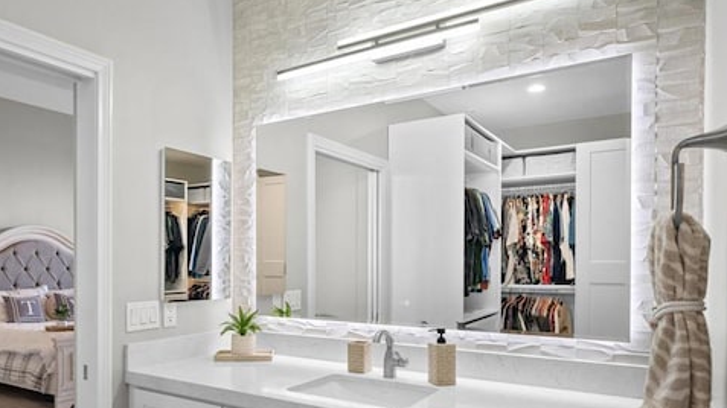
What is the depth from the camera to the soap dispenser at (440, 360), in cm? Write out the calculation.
Edge pixels: (442, 327), (442, 386)
Real size across the view ≈ 20.1 cm
Size in the image = 386 - 327 = 59 px
Focal length ≈ 530 px
Depth = focal length × real size / size in the image = 530 × 20.1 / 59 = 180.6 cm
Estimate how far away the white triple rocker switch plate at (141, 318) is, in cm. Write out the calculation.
Edge pixels: (125, 316), (161, 316)
Real size across the view ≈ 14.0 cm
Size in the image = 161 - 125 = 36 px
Depth = focal length × real size / size in the image = 530 × 14.0 / 36 = 206.1 cm
